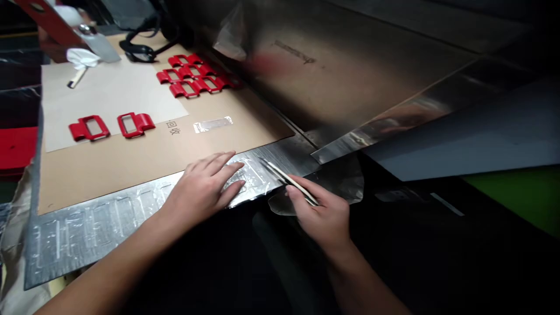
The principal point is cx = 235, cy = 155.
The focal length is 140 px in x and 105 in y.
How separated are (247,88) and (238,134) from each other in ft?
0.69

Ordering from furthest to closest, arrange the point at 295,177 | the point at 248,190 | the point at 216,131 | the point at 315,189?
the point at 216,131 > the point at 248,190 > the point at 295,177 > the point at 315,189

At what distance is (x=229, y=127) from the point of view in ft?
1.15

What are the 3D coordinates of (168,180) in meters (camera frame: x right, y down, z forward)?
(-0.132, 0.065, 0.273)

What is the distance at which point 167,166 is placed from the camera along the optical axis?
0.29 meters

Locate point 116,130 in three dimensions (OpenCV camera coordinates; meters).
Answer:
(-0.287, -0.083, 0.334)

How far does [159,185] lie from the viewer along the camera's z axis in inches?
10.53

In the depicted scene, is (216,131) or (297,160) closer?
(297,160)

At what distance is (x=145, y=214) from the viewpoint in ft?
0.80

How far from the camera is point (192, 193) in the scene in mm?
189

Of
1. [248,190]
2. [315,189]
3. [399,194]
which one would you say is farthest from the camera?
[399,194]

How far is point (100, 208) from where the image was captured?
9.83 inches

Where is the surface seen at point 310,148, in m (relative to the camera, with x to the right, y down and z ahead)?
(0.179, -0.024, 0.325)

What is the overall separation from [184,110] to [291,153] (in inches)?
12.53

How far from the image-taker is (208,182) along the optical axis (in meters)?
0.19

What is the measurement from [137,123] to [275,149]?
33.6 centimetres

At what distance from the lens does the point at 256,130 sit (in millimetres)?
347

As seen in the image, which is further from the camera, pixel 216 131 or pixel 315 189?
pixel 216 131

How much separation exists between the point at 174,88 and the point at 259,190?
43.0 centimetres

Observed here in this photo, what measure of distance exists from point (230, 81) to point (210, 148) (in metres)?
0.30

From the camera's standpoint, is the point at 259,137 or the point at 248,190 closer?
the point at 248,190

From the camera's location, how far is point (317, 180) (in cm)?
62.1

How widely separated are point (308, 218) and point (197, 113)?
1.266ft
